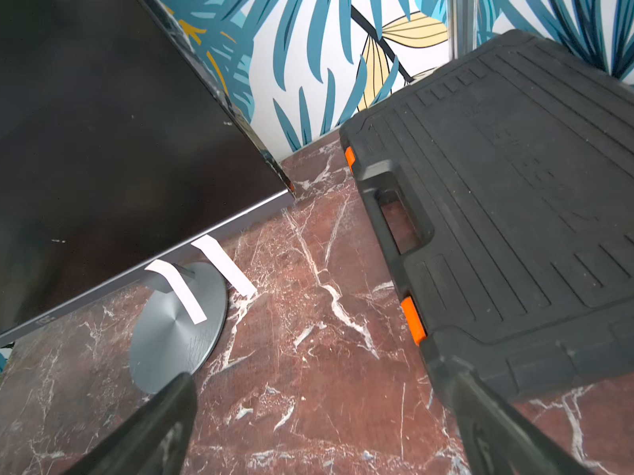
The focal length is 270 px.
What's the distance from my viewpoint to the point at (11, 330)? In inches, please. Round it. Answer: 12 in.
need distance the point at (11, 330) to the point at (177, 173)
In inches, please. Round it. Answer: 12 in.
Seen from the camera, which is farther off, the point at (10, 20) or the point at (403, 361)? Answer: The point at (403, 361).
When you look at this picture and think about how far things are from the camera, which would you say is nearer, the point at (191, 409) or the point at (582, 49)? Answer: The point at (191, 409).
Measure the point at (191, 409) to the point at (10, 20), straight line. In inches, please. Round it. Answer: 7 in.
